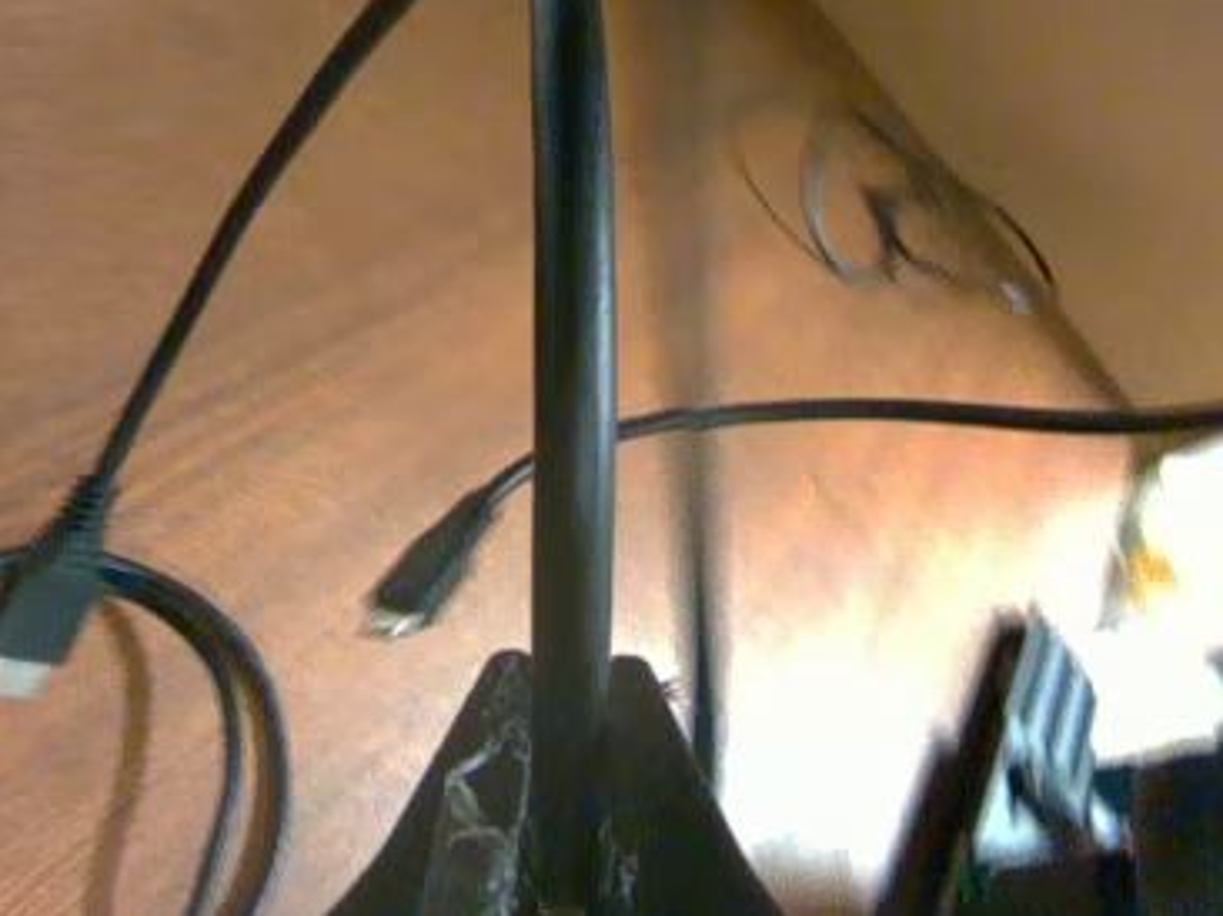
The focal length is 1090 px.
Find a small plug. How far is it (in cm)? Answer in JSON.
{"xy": [55, 590], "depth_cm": 31.3}
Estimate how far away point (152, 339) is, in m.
0.374
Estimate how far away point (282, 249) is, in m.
0.429
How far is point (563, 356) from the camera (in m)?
0.080
